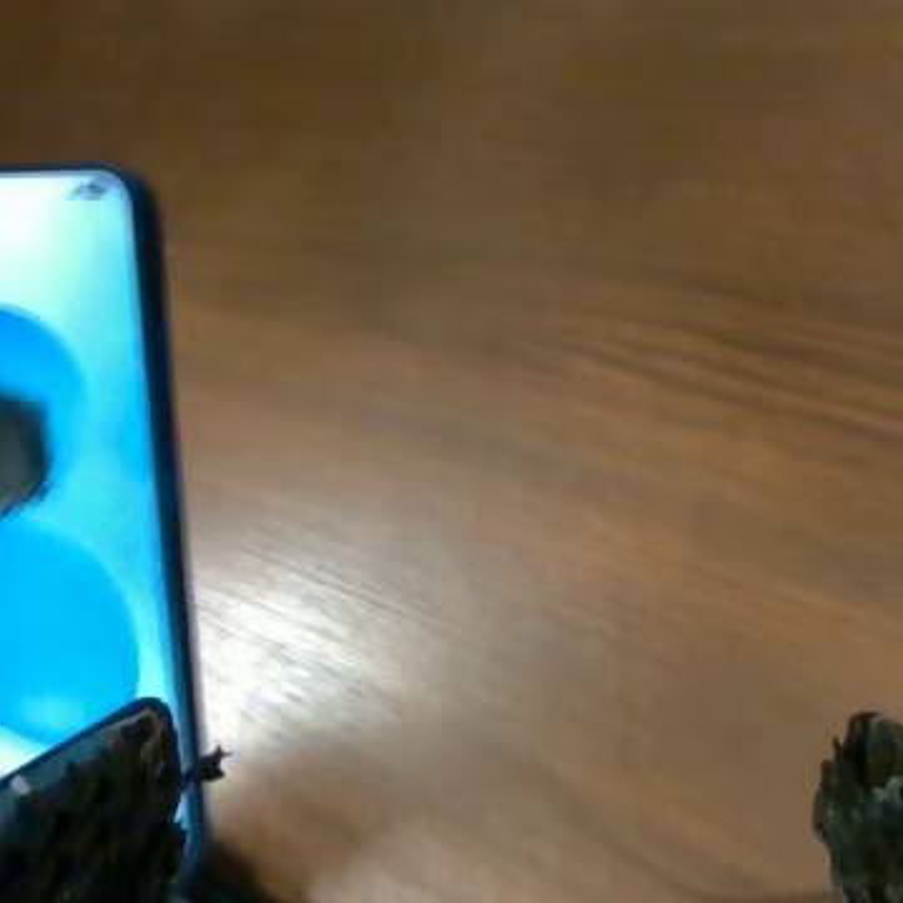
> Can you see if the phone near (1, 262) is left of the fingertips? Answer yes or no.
Yes.
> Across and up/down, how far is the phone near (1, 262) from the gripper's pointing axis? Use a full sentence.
To line the gripper up with the phone near (1, 262) in its own frame, it should move 4.2 in left and 1.5 in up.
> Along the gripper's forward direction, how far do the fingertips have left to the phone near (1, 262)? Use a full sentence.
Moving straight along its axis, the tool tip reaches the level of the phone near (1, 262) after 3.7 in.
